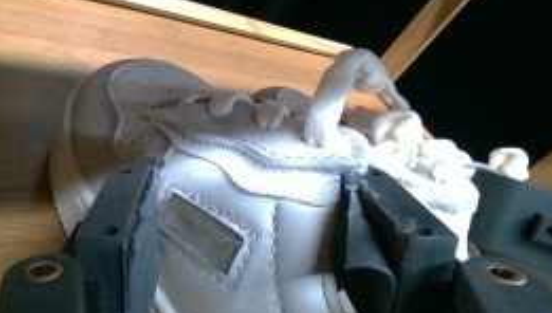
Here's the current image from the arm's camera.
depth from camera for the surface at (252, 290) 89 mm.
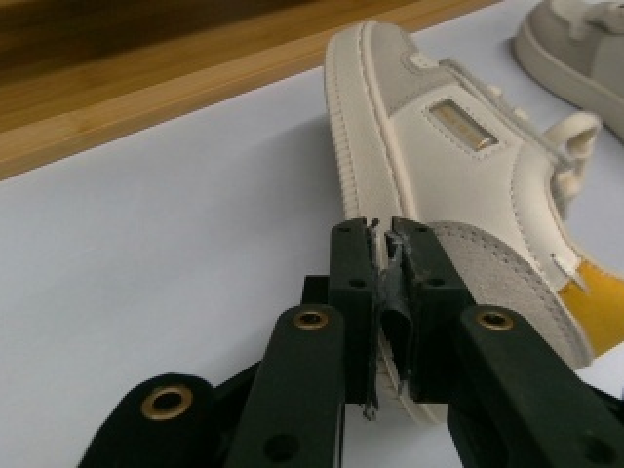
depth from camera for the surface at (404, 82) 143 mm.
